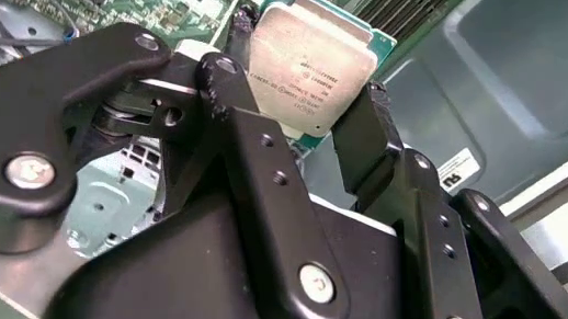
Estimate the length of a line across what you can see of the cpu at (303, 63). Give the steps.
Actual span ≈ 4.2 cm
Edges: (250, 34), (357, 94)
Span in the image = sqrt((357 - 250)^2 + (94 - 34)^2) = 123 px
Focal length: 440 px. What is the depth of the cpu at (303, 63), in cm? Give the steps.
Distance = focal length * actual span / span in the image = 440 * 4.2 / 123 = 15.0 cm
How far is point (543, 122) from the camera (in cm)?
19.3
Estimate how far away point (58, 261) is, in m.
0.061
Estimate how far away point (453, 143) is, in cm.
22.8
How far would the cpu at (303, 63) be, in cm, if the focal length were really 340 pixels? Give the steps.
Distance = focal length * actual span / span in the image = 340 * 4.2 / 123 = 11.6 cm
